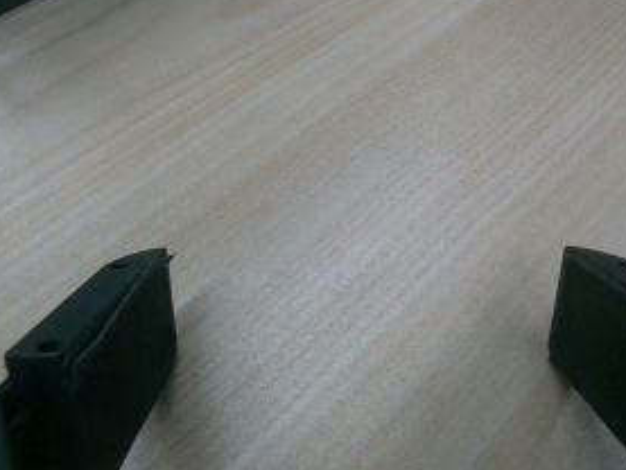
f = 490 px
Prompt: what depth is pixel [437, 412] at
Answer in millimeters.
Response: roughly 97 mm

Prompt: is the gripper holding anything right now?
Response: no, there's nothing between its fingers.

Prompt: Check if pixel [200, 3] is closer to camera than pixel [138, 163]. Reply YES or NO.
Response: NO

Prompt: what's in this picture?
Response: it's a close view of a bare, light wood-grain surface with a dark gripper finger on the left and another on the right.

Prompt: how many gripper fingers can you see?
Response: there are two gripper fingers in view.

